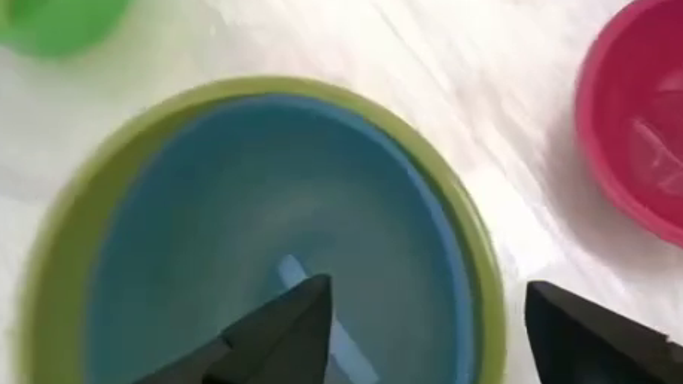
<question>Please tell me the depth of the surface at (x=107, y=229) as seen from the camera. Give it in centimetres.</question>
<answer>roughly 21.3 centimetres</answer>
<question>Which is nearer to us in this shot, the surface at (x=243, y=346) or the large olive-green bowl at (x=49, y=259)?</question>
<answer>the surface at (x=243, y=346)</answer>
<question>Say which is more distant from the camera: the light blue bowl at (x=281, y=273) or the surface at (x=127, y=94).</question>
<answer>the surface at (x=127, y=94)</answer>
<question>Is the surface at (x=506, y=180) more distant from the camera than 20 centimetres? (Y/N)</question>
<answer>Y</answer>
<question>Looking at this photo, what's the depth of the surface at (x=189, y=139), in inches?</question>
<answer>roughly 8.2 inches</answer>
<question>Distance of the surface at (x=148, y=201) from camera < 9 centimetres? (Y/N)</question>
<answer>N</answer>
